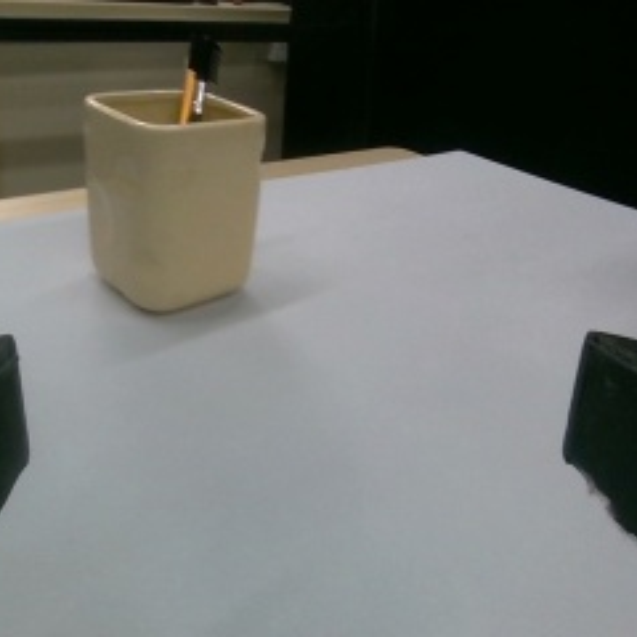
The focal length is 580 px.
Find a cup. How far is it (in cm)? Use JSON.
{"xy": [171, 197], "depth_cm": 29.5}
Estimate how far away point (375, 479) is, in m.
0.242
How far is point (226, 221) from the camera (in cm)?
32.5
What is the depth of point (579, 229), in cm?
51.7
